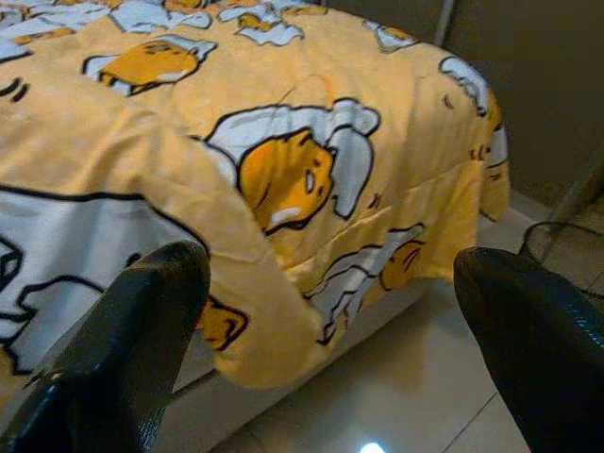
Prompt: Camera distance of point x=70, y=190? Report lengths in mm. Roughly is fine. Answer in JSON.
Response: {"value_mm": 309}

Prompt: I need to know which of point x=87, y=222 and point x=123, y=293 is farther from the camera. Answer in JSON.
Response: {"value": "point x=87, y=222"}

Prompt: Tell me how far it is between point x=87, y=222 and point x=70, y=190. Report lengths in mm. Roughly is fine. Answer in JSON.
Response: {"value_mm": 28}

Prompt: From point x=123, y=293, how far is point x=413, y=72? Report lengths in mm. Roughly is fine. Answer in JSON.
Response: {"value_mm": 598}

Prompt: Give the depth of point x=176, y=221 relative to the camera. Report lengths in mm. Roughly is fine. Answer in JSON.
Response: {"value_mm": 326}

Prompt: Which is nearer in depth, point x=400, y=433 or point x=413, y=72? Answer in JSON.
Response: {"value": "point x=413, y=72"}

Prompt: Where along the depth axis is point x=460, y=302, counting from the camera? Report lengths in mm. Roughly is fine. Answer in JSON.
Response: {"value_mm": 103}

